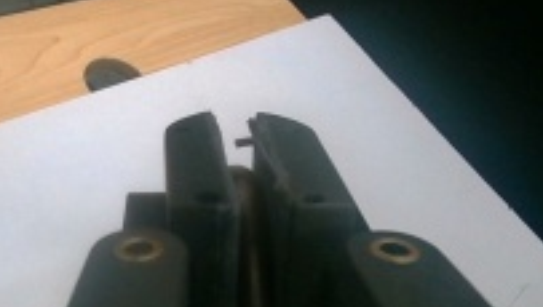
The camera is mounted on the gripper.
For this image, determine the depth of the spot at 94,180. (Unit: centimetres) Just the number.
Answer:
34.9
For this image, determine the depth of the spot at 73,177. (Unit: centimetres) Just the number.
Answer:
34.3
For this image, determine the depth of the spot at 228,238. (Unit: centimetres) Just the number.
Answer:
8.8
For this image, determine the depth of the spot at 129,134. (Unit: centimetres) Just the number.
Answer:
38.5
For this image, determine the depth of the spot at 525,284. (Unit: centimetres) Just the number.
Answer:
49.1
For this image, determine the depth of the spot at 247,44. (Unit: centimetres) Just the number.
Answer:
50.9
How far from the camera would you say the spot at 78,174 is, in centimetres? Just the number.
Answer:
34.6
